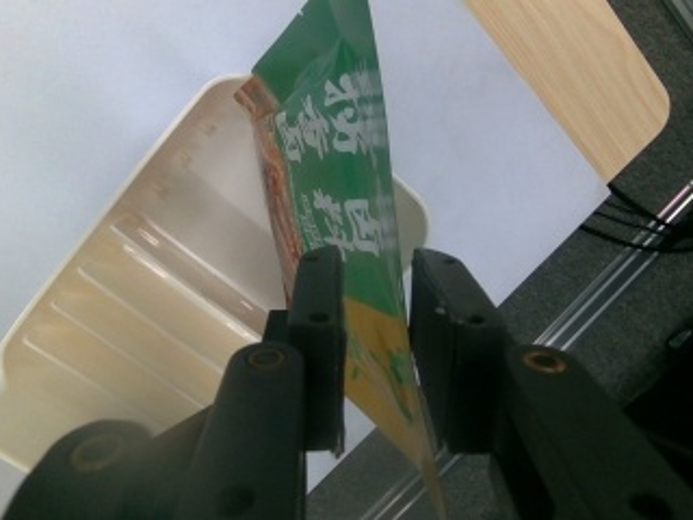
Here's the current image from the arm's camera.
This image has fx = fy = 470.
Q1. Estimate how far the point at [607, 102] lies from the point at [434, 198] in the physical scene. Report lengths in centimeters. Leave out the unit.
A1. 16.0

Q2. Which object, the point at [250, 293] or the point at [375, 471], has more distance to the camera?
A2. point at [375, 471]

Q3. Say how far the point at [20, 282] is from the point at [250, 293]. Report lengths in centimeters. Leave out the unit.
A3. 15.1

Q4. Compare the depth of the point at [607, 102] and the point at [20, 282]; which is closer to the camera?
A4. point at [20, 282]

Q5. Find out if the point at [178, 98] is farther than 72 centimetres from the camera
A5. No.

